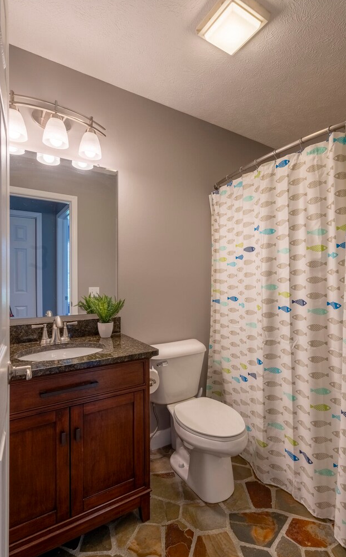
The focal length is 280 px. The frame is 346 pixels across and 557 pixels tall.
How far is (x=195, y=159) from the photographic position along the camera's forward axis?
227cm

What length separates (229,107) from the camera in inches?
82.5

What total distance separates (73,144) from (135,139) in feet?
1.46

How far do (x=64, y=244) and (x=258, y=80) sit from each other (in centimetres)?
160

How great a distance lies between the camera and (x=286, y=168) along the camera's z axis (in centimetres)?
165

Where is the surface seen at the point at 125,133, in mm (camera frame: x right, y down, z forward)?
(-324, -995, 1939)

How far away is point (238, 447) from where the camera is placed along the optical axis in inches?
59.6

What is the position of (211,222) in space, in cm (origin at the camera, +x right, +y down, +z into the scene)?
(32, -46, 235)

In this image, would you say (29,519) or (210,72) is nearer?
(29,519)

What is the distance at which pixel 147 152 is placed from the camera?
2.03m

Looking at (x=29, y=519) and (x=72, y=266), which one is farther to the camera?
(x=72, y=266)

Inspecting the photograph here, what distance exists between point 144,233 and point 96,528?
5.60ft

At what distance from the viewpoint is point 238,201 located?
2.06 meters

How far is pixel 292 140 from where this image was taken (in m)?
2.62

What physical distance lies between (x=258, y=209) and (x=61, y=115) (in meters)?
1.31

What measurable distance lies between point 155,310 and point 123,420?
82 cm

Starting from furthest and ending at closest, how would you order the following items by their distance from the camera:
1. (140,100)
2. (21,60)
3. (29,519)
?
(140,100), (21,60), (29,519)

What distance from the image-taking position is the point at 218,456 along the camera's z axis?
1541 mm

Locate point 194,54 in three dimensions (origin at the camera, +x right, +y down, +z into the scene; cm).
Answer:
(12, -126, 160)

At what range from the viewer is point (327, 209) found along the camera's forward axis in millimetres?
1491

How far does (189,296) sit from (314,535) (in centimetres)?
153

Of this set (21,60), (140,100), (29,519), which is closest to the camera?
(29,519)
